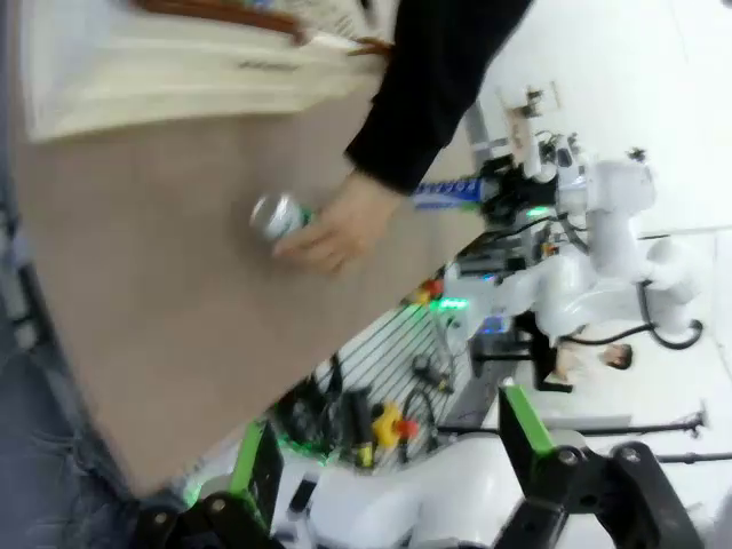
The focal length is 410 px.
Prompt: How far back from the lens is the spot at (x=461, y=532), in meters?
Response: 0.378 meters.

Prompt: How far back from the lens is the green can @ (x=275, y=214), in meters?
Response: 0.452 meters.

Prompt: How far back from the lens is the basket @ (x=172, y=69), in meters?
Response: 0.249 meters.

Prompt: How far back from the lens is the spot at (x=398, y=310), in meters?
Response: 1.009 meters.

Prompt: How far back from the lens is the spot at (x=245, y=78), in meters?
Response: 0.333 meters.

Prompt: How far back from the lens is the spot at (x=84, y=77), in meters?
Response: 0.198 meters.

